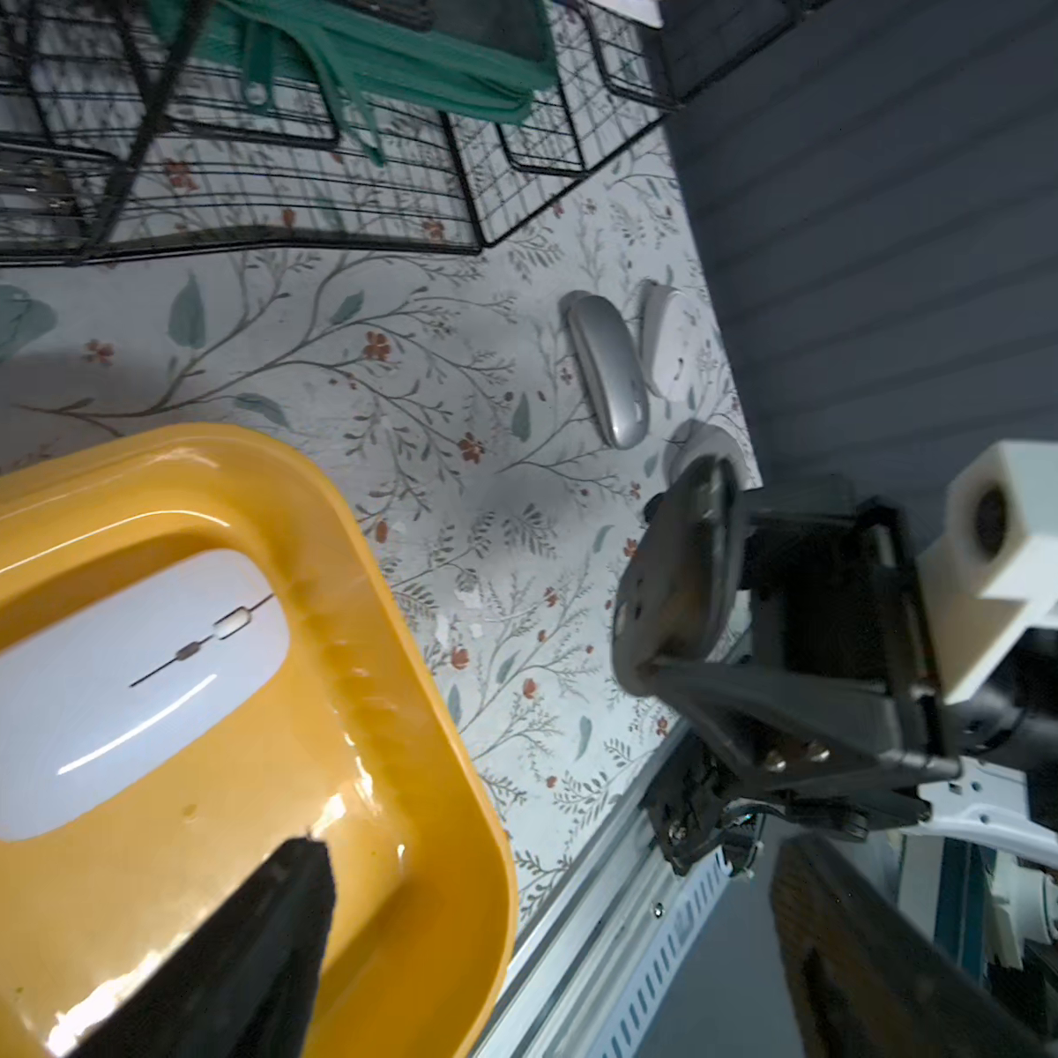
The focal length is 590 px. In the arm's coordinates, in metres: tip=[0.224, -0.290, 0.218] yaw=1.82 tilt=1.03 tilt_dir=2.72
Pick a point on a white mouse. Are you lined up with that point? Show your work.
White mouse: pixel (103, 686)
Spot straight below the gripper: (180, 771)
Gap right in the picture ≈ -0.033 m
Gap up in the picture ≈ 0.028 m
Picture right, in the arm's axes = (cos(yaw), sin(yaw)) = (cos(1.82), sin(1.82)) = (-0.247, 0.969)
Picture up, in the arm's axes = (-sin(yaw), cos(yaw)) = (-0.969, -0.247)
Move = gap right · picture right + gap up · picture up = -0.033 · (-0.247, 0.969) + 0.028 · (-0.969, -0.247) = (-0.019, -0.039) m
Target = tip + move = (0.224, -0.290) + (-0.019, -0.039) = (0.205, -0.329) m
Distance to move = √((-0.019)² + (-0.039)²) = 0.043 m
Lined up (within 0.02 m)? 0.043 ≥ 0.02, so no
